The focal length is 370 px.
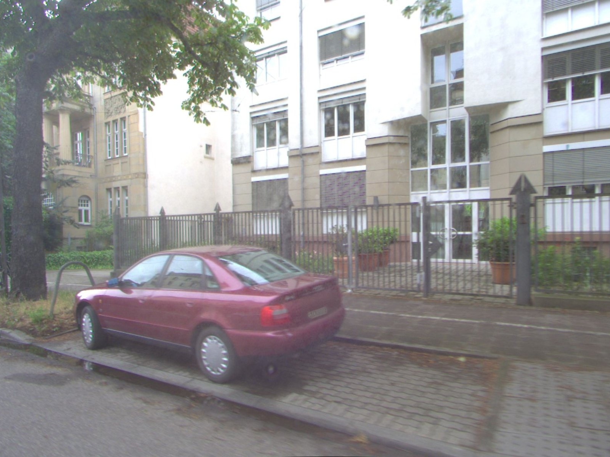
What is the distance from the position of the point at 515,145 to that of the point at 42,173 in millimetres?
13097

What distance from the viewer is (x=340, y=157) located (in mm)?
15644

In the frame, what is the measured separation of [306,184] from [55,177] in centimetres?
1524

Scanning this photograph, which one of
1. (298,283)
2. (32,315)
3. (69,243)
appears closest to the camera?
(298,283)

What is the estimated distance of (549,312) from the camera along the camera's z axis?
6135mm

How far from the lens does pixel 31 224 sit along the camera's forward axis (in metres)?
8.25

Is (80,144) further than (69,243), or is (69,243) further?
(80,144)

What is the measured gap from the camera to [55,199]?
2446 cm

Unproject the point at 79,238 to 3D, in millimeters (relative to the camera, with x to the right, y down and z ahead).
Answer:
(-13944, 625, 24142)

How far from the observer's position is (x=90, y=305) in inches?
220

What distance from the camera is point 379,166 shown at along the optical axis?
14.4 meters

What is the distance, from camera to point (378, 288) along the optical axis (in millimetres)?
8295

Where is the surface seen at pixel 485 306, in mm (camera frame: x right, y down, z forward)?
(3373, 1409, 6777)

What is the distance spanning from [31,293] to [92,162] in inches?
786

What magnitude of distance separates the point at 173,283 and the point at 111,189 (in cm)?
2268

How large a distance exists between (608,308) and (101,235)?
23354 mm

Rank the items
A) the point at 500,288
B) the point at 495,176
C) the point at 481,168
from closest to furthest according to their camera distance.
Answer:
the point at 500,288 < the point at 495,176 < the point at 481,168

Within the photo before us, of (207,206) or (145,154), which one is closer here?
(145,154)

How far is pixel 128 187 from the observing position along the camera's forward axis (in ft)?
77.5

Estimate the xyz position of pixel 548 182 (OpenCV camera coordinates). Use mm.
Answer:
(7693, -1391, 11396)

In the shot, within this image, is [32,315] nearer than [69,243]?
Yes

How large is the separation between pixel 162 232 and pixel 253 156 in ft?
23.0

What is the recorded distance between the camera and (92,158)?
1001 inches
